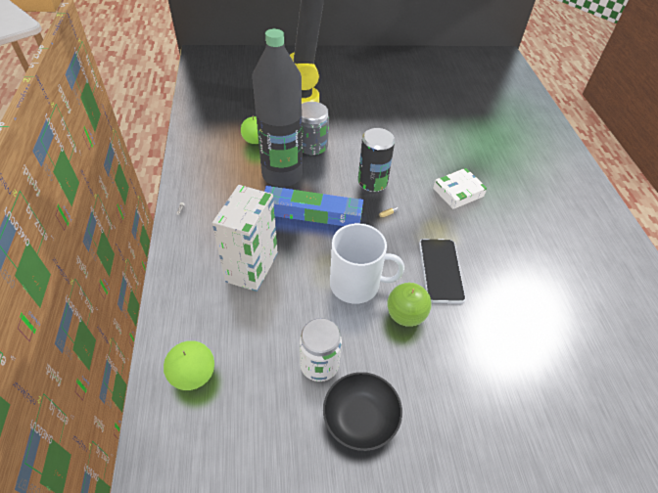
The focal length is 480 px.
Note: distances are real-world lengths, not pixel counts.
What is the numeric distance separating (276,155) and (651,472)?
822mm

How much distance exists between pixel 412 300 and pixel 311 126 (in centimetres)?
46.5

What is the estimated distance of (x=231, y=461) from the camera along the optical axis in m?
0.679

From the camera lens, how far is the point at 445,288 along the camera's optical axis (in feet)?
2.844

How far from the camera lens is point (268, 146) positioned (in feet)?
3.136

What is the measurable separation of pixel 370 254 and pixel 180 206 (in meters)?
0.393

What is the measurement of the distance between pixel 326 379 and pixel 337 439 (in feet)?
0.331

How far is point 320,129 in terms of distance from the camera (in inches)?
41.24

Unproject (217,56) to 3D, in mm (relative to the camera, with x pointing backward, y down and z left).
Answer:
(-1355, -524, 304)

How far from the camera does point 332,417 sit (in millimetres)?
707

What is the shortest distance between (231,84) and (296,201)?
492 millimetres

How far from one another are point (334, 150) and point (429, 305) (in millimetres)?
482

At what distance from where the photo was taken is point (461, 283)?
875 millimetres

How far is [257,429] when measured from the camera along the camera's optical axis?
0.707 metres

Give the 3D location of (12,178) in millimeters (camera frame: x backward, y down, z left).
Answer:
(-946, -127, 591)

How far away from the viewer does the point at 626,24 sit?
231.3 cm

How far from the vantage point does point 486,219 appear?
0.992 m

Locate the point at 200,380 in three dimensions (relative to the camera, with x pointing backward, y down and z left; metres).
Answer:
(-0.711, 0.194, 0.185)
